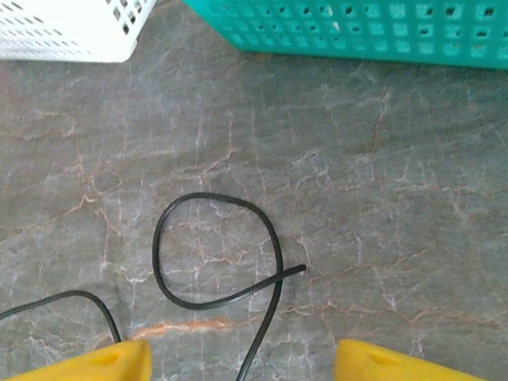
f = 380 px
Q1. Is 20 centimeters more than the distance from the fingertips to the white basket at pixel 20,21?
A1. no

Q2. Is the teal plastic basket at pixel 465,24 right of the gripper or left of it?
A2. To bring the tool in line with the teal plastic basket at pixel 465,24, nudge it right.

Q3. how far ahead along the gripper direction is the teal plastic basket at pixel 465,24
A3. Along the tool axis, the teal plastic basket at pixel 465,24 sits beyond the tool tip by 4.1 inches.

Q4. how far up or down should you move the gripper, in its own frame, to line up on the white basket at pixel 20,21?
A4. The up/down move of the end effector in its own frame that lines it up with the white basket at pixel 20,21 is 3.1 inches up.

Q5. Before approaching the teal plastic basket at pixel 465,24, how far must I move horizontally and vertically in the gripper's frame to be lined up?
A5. To line the gripper up with the teal plastic basket at pixel 465,24 in its own frame, it should move 3.6 inches to the right and 2.9 inches up.

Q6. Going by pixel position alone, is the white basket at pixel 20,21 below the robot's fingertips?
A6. No.

